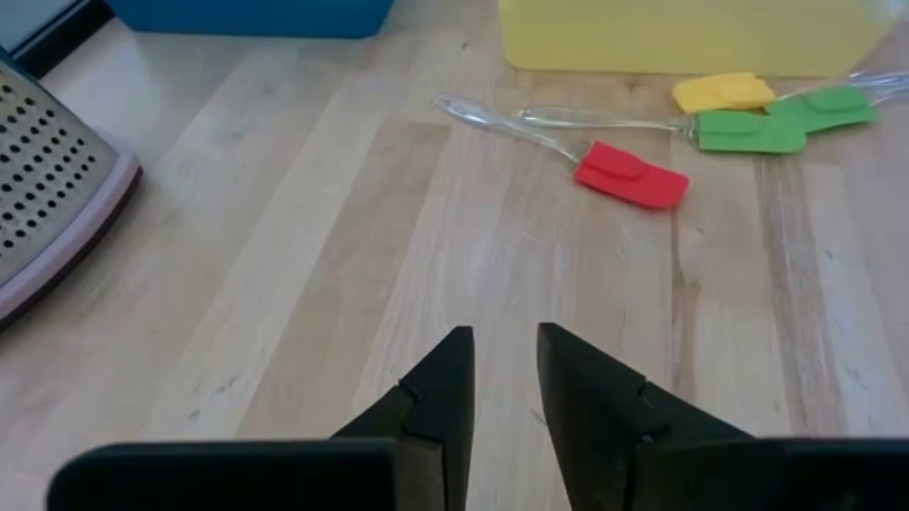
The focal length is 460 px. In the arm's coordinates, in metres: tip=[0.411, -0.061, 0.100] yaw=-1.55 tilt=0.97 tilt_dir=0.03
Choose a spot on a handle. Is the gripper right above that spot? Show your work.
Handle: pixel (456, 105)
Going straight down, the gripper lands at: (487, 451)
Gap right in the image ≈ -0.013 m
Gap up in the image ≈ 0.230 m
Image right, in the arm's axes = (cos(yaw), sin(yaw)) = (cos(-1.55), sin(-1.55)) = (0.021, -1.000)
Image up, in the arm's axes = (-sin(yaw), cos(yaw)) = (1.000, 0.021)
Move = gap right × image right + gap up × image up = -0.013 × (0.021, -1.000) + 0.230 × (1.000, 0.021) = (0.230, 0.018) m
Target = tip + move = (0.411, -0.061) + (0.230, 0.018) = (0.641, -0.043) m
Distance to move = √(0.230² + 0.018²) = 0.231 m
Lined up (within 0.02 m)? 0.231 ≥ 0.02, so no
